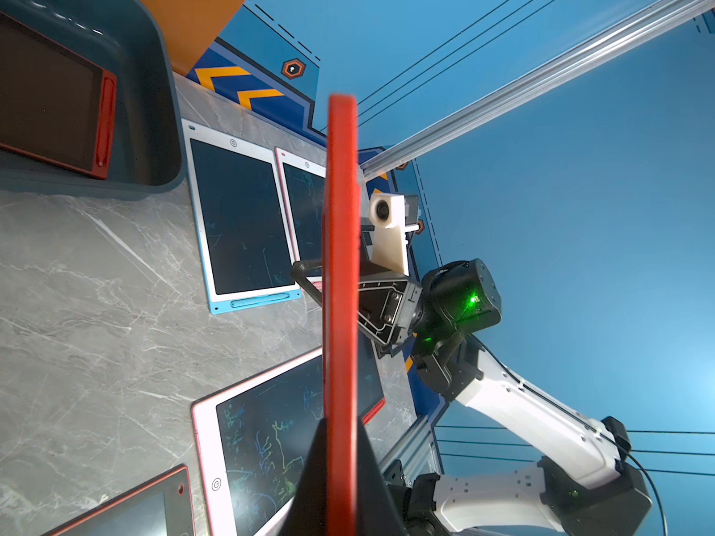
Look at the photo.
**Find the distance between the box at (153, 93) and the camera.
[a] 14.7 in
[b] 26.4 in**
a

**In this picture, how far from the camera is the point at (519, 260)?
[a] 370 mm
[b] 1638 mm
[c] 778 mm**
c

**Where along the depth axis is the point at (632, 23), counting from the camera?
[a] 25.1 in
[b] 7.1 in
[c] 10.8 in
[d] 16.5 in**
a

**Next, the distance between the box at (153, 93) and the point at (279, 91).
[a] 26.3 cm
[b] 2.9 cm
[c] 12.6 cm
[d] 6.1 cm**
a

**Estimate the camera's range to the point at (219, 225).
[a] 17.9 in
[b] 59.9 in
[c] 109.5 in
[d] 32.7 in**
a

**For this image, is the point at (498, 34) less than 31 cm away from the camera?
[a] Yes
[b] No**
b

